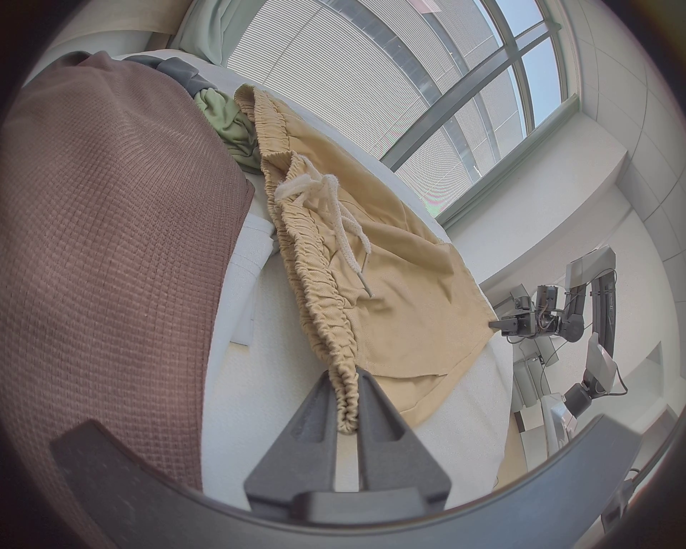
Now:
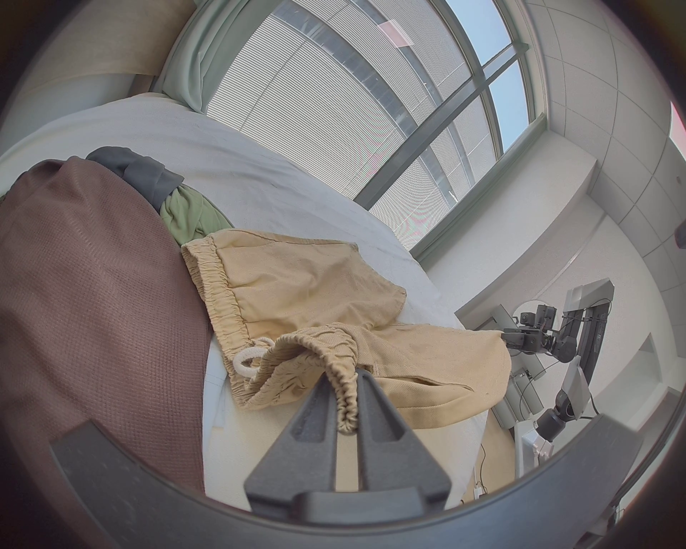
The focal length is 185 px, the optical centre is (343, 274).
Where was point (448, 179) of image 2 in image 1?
[473, 154]
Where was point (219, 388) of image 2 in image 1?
[253, 280]
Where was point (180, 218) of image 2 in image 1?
[216, 107]
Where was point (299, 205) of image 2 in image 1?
hidden
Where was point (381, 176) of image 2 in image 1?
[404, 143]
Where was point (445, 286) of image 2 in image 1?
[463, 263]
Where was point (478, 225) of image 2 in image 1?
[500, 203]
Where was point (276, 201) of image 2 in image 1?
hidden
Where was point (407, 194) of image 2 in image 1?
[430, 164]
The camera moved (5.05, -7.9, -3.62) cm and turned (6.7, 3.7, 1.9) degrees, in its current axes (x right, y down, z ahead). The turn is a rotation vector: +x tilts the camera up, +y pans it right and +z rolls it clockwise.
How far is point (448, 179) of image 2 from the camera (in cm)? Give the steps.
Match in image 1: (473, 154)
Lens distortion: too large to triangulate
Depth ≈ 161.0 cm
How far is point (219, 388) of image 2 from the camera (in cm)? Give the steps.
Match in image 1: (253, 280)
Lens distortion: too large to triangulate
Depth ≈ 12.0 cm
